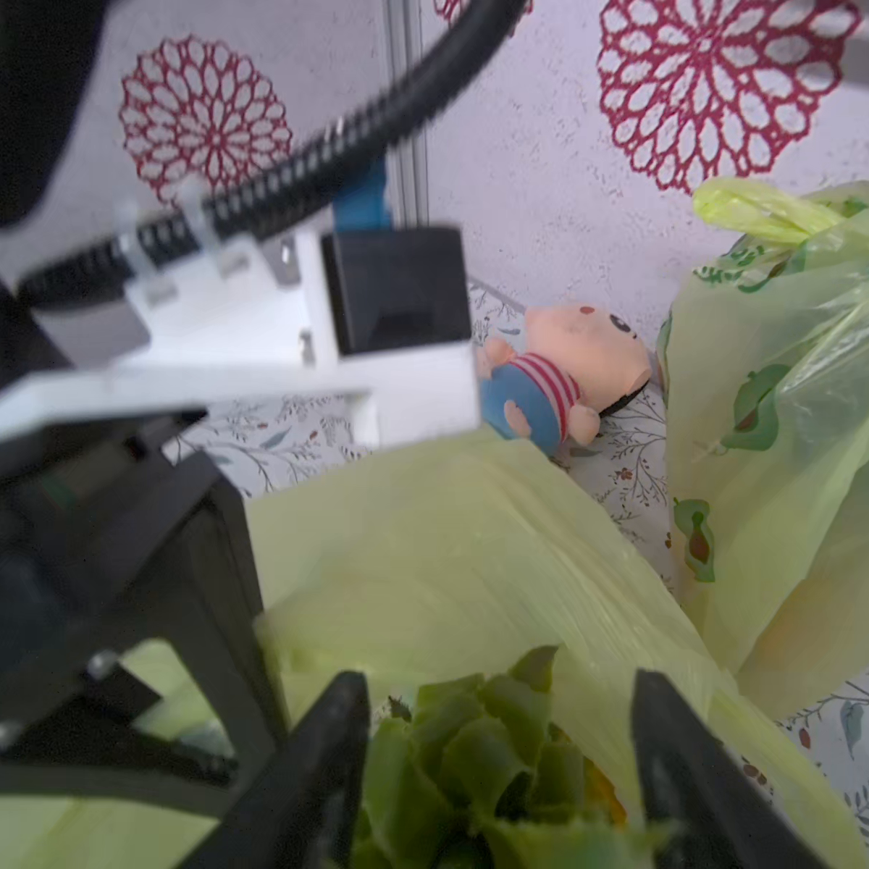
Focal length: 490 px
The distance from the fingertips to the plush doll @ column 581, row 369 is 0.339 meters.
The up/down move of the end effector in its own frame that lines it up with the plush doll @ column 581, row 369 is 0.057 meters down.
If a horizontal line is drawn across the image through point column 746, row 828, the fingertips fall above it.
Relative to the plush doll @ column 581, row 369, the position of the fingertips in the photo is lower.
